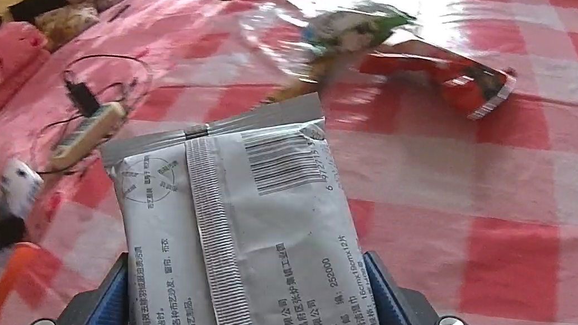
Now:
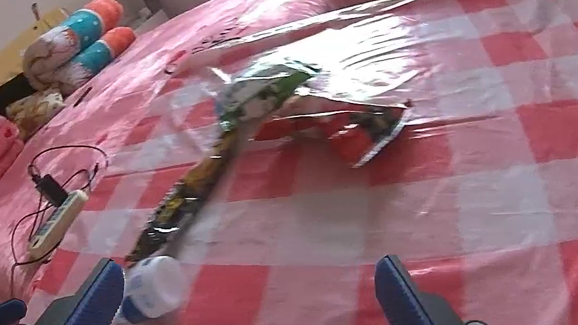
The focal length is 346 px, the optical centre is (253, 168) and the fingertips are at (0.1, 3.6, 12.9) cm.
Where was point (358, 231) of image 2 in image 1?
[466, 182]
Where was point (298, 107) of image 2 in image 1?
[404, 49]
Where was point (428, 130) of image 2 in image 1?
[528, 102]
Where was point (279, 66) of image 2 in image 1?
[377, 5]
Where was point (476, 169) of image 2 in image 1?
[568, 150]
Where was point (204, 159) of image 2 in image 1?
[293, 82]
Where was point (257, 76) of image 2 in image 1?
[356, 10]
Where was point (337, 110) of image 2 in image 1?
[450, 59]
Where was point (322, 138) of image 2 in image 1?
[429, 84]
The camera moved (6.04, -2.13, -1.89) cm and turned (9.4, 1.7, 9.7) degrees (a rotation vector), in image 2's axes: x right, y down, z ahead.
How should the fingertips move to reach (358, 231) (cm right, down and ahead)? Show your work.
In image 1: (466, 182)
Lens distortion: too large to triangulate
Estimated depth ~ 19.8 cm
Right of the camera ~ 6.3 cm
Down from the camera ~ 3.8 cm
From the fingertips = (right, down, depth) - fingertips = (6.3, 3.8, 19.8) - (0.1, 3.6, 12.9) = (6.2, 0.2, 6.9) cm
Between the fingers? no
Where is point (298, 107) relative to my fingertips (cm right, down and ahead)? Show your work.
In image 1: (404, 49)
Lens distortion: too large to triangulate
Estimated depth ~ 27.2 cm
Right of the camera = (x - centre x) * depth / focal length = (298 - 253) * 27.2 / 346 = 3.5 cm
Down from the camera = (y - centre y) * depth / focal length = (107 - 168) * 27.2 / 346 = -4.8 cm
From the fingertips = (right, down, depth) - fingertips = (3.5, -4.8, 27.2) - (0.1, 3.6, 12.9) = (3.4, -8.4, 14.3) cm
Between the fingers? no
